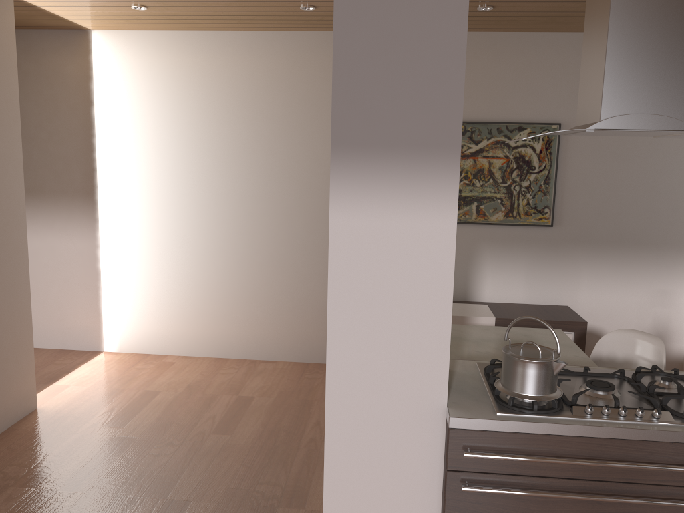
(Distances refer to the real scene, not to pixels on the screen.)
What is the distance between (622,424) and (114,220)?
4310 millimetres

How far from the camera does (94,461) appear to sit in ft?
10.9

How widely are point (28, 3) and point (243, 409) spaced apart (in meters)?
3.12

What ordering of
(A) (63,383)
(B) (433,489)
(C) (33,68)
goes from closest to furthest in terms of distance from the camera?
1. (B) (433,489)
2. (A) (63,383)
3. (C) (33,68)

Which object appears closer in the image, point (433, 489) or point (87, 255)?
point (433, 489)

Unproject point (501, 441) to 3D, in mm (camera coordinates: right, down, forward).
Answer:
(501, 581, 1856)

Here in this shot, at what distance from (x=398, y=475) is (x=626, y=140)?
11.9 feet

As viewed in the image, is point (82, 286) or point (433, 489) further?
point (82, 286)

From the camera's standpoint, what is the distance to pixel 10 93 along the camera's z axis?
360 centimetres

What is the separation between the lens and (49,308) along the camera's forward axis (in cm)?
519

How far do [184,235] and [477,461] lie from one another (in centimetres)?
366

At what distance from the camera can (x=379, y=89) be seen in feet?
5.91

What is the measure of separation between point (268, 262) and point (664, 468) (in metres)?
3.58

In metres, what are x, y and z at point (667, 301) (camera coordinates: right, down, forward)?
(2.58, 0.36, 4.69)

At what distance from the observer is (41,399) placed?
4.16 meters

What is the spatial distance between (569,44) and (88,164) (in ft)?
13.0

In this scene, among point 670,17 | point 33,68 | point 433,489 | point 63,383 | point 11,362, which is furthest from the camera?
point 33,68

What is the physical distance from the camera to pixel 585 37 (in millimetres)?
2003

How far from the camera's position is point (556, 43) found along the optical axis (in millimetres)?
4478

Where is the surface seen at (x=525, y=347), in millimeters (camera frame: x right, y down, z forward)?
(628, 310, 2028)

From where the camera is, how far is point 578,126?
6.57ft

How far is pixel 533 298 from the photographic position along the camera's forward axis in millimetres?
4788

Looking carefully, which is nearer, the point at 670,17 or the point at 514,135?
the point at 670,17
